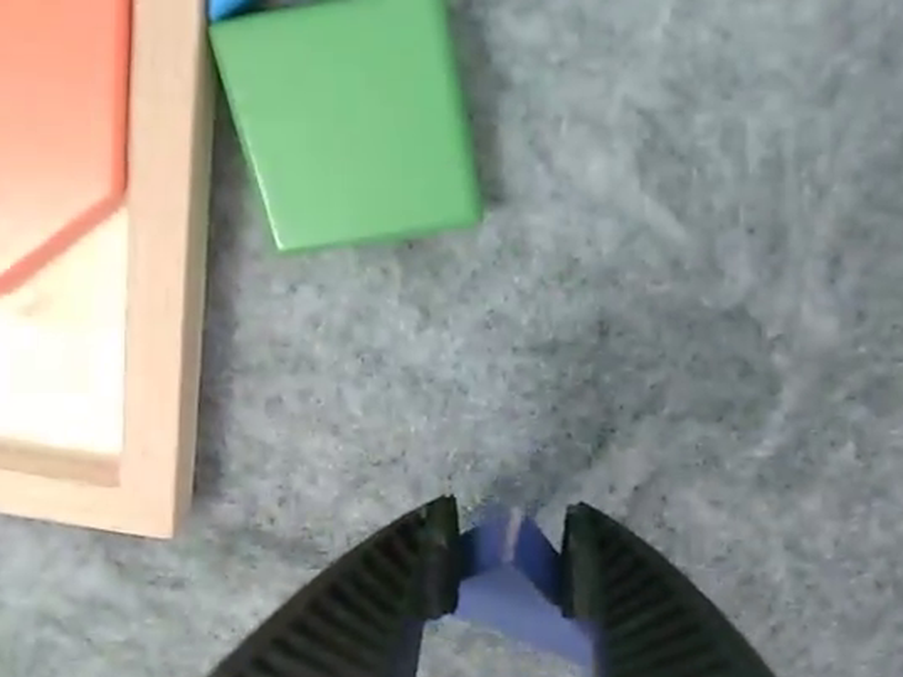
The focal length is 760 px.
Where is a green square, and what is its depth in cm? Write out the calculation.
Position in the image: (345, 120)
Opposite edges: (240, 141), (463, 101)
Apparent span = √((463 - 240)² + (141 - 101)²) = 227 px
Physical span ≈ 3.6 cm
Depth = focal length · physical span / apparent span = 760 · 3.6 / 227 = 12.1 cm
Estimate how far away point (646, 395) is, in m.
0.15
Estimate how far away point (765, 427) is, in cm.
14.9
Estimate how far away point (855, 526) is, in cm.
15.7
